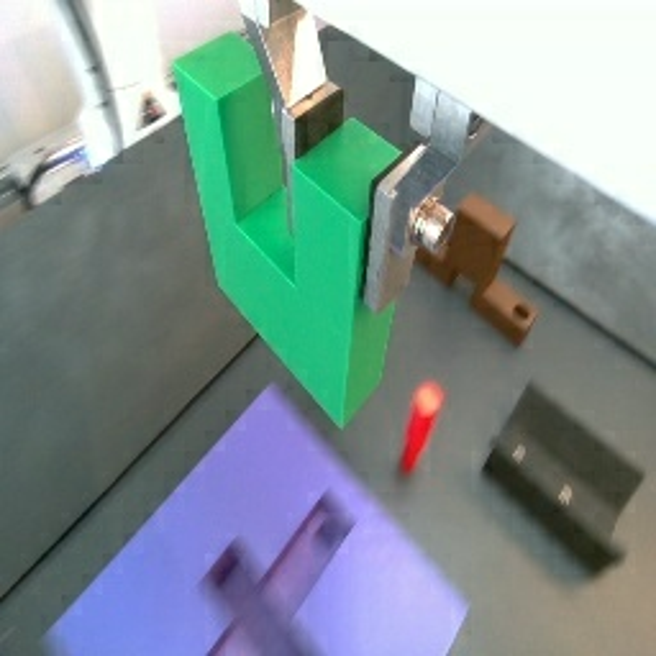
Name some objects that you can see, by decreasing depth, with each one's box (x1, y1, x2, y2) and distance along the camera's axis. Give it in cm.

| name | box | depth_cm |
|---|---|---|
| brown plastic block | [415, 249, 459, 287] | 54.1 |
| brown plastic block | [472, 279, 538, 346] | 49.3 |
| brown plastic block | [446, 195, 515, 287] | 47.5 |
| black plastic bracket | [482, 384, 643, 571] | 41.4 |
| red peg | [400, 382, 446, 474] | 34.9 |
| purple board | [46, 387, 466, 656] | 33.4 |

